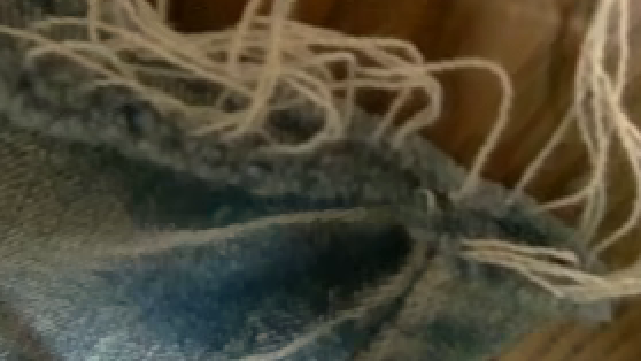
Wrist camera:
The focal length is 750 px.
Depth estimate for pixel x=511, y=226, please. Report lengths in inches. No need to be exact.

3 inches.

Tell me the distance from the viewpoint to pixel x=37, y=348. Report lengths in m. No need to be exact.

About 0.09 metres.

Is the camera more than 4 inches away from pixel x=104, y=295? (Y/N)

N

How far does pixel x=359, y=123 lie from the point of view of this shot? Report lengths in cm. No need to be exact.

The camera is 6 centimetres from pixel x=359, y=123.

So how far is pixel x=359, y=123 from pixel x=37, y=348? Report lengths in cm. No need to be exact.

Straight line: 5 centimetres.

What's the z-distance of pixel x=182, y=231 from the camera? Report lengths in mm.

I'd estimate 73 millimetres.

